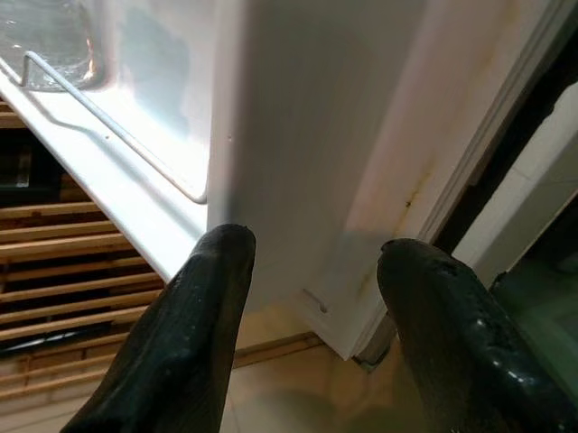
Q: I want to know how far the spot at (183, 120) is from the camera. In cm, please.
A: Roughly 22.8 centimeters.
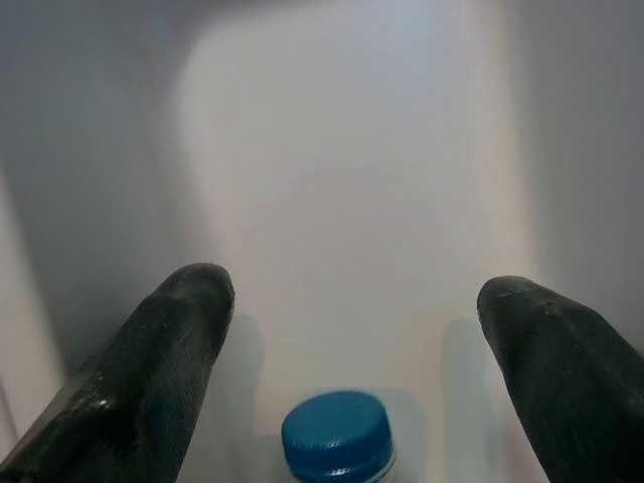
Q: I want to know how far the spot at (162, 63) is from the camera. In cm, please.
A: Roughly 12.8 centimeters.
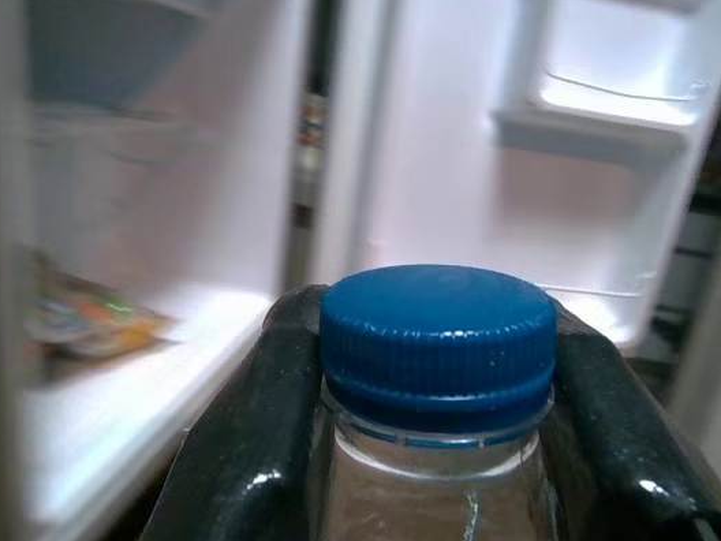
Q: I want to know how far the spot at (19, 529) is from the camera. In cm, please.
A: Roughly 28.7 centimeters.
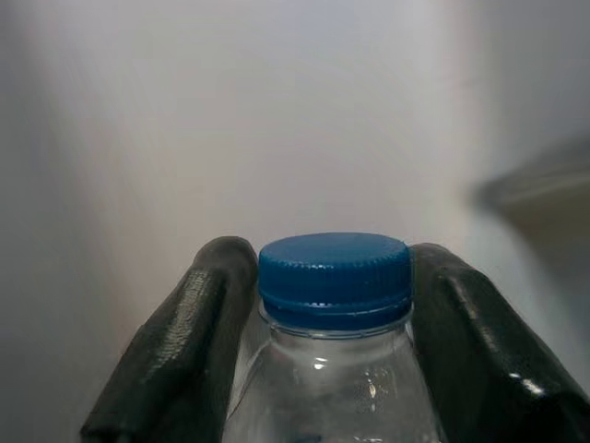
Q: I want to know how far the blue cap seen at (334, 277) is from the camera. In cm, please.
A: Roughly 6.9 centimeters.
